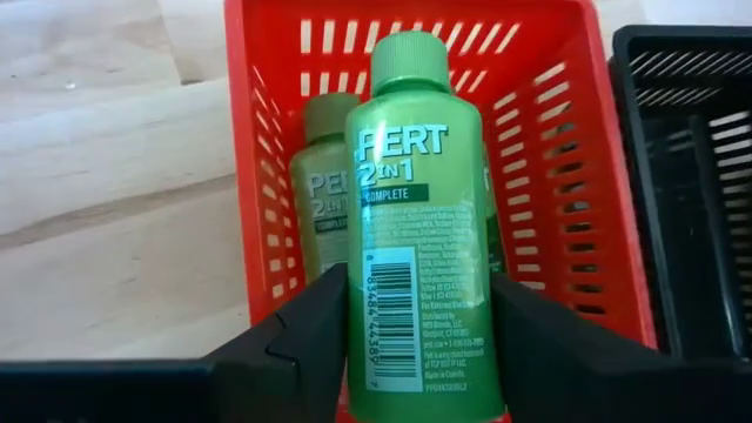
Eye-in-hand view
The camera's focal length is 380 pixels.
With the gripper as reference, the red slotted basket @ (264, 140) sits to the left.
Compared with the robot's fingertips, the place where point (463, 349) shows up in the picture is lower.
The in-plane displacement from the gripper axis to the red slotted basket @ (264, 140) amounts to 4.3cm left and 3.8cm up.
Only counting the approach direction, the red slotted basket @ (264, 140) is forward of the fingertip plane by 1.3cm.
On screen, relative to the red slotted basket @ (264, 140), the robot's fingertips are lower.
